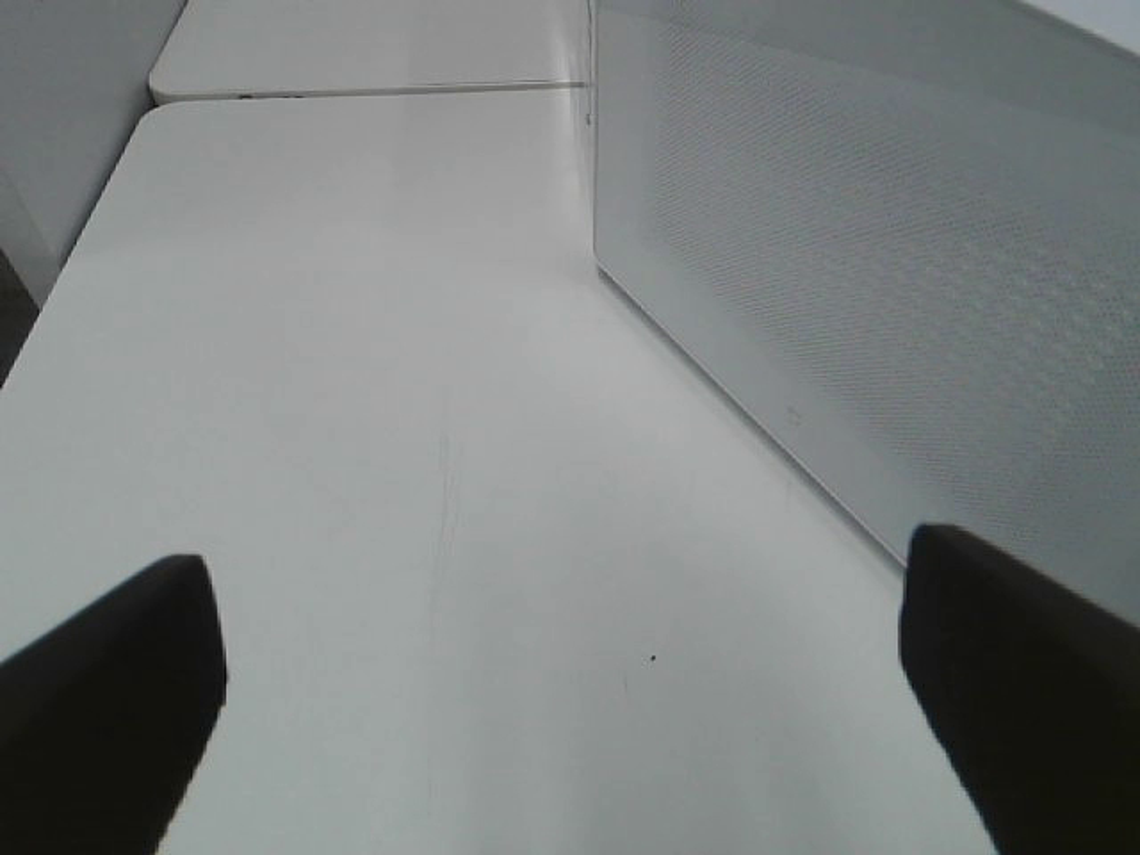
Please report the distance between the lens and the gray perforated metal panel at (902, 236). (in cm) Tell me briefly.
The gray perforated metal panel at (902, 236) sits about 32.0 cm away.
